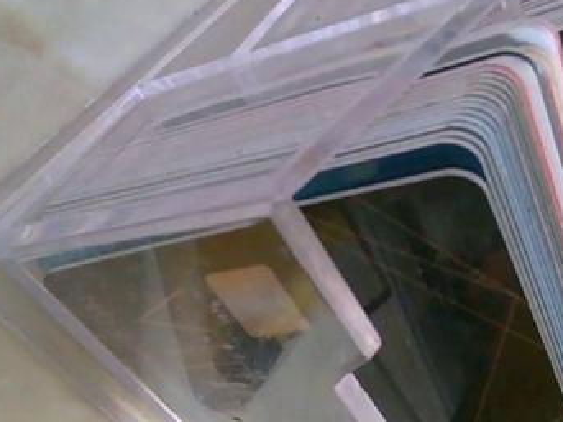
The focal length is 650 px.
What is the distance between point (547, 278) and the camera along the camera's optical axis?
6.4 cm

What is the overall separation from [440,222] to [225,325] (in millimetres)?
28

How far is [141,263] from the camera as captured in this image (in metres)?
0.070

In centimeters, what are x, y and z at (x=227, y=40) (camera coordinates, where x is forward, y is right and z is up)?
(10.5, -0.8, 2.7)

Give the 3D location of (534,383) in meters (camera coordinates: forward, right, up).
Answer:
(0.071, 0.029, -0.020)

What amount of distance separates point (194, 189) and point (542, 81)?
0.035 meters

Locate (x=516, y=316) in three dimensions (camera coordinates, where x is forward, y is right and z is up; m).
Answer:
(0.065, 0.024, -0.011)

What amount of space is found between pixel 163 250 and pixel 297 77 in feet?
0.083

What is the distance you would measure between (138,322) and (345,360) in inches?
1.04

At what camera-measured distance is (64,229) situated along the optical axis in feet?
0.243

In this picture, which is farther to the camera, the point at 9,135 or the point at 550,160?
the point at 9,135

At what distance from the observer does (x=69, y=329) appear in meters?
0.088

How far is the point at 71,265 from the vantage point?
0.247ft

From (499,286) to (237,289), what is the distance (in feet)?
0.088

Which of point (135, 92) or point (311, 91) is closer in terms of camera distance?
point (311, 91)

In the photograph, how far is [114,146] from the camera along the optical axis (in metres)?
0.085

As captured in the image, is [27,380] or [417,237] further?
[27,380]

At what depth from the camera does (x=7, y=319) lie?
0.282ft

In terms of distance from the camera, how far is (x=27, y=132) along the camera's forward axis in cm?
8.6

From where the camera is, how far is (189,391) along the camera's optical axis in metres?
0.088
